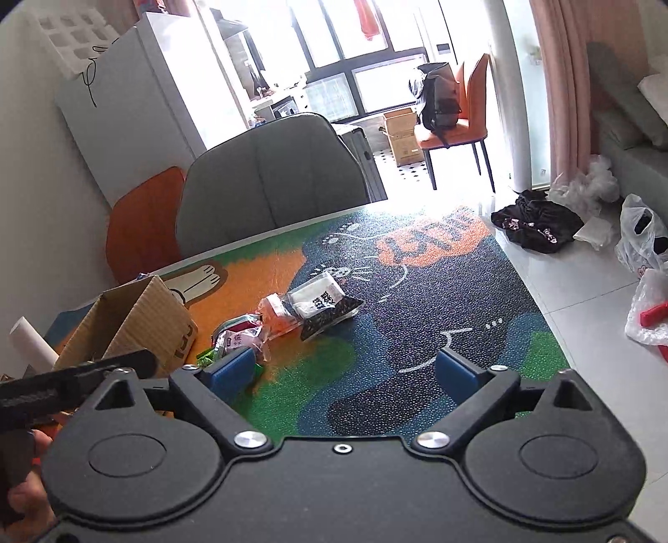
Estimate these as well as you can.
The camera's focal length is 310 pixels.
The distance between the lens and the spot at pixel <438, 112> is 150 cm.
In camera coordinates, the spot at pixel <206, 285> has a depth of 47 cm.
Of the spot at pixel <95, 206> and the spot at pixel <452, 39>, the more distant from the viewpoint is the spot at pixel <452, 39>.
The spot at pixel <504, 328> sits 24 cm from the camera.
